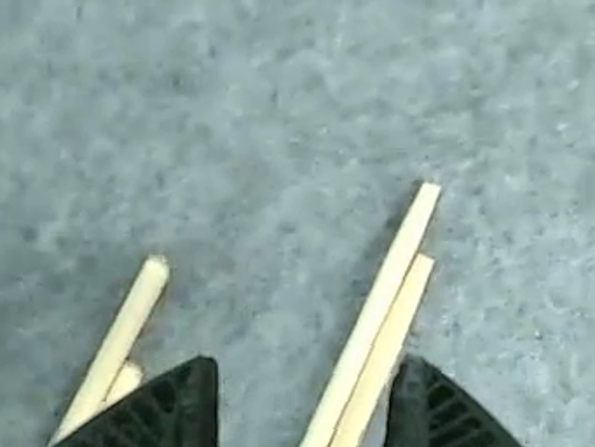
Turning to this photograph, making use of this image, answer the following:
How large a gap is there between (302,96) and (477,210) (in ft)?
0.145

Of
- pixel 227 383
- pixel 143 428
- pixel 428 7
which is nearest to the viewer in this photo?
pixel 143 428

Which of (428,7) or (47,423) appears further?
(47,423)

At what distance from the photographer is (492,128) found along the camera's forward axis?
0.537 feet

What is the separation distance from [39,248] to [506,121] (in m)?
0.104

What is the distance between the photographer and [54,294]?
0.577 ft

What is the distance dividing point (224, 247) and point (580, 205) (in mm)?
76

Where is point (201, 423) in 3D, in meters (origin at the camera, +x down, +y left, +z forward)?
(0.030, 0.015, 0.118)

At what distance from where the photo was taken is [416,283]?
17.3 centimetres

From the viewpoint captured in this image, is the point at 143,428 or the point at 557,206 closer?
the point at 143,428

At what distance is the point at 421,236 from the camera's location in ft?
0.558

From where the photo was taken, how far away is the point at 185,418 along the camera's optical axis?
115mm

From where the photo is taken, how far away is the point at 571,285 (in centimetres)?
17.2

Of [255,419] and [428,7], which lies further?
[255,419]

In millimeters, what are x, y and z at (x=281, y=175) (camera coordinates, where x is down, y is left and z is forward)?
(-10, 3, 168)

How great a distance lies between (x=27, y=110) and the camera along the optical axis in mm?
167

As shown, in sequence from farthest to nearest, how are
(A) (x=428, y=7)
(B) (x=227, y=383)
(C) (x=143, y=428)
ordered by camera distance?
(B) (x=227, y=383) > (A) (x=428, y=7) > (C) (x=143, y=428)

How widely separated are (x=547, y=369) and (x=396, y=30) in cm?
8.1

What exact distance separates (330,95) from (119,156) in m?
0.047

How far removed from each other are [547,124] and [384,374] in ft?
0.208

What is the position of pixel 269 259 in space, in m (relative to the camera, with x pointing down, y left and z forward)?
(0.008, 0.006, 0.173)

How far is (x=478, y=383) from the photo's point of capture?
17.8 cm

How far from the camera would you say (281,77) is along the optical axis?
163 mm
